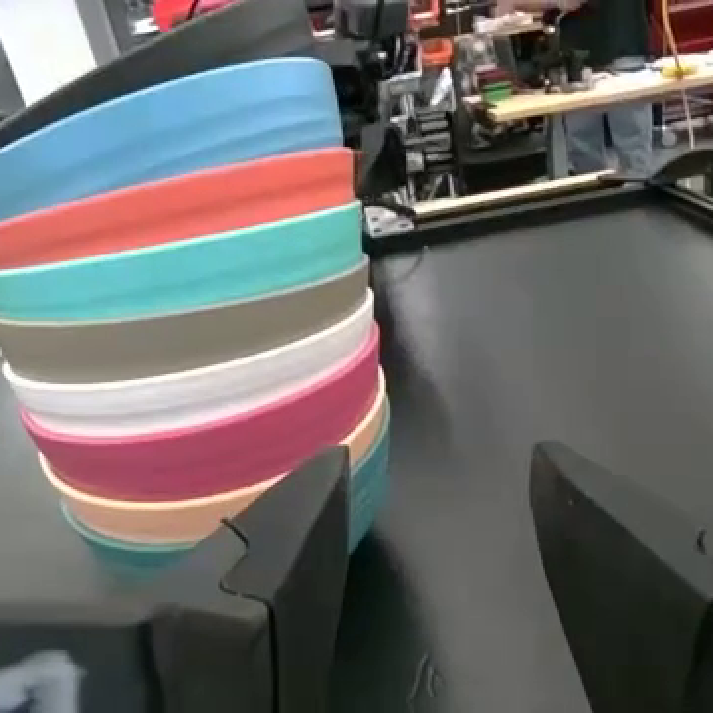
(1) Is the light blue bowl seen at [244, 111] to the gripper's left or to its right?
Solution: Left
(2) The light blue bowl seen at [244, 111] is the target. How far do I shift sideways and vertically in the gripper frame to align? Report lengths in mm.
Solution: Left: 50mm / up: 58mm
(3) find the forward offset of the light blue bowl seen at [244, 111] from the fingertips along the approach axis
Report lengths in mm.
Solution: 102mm
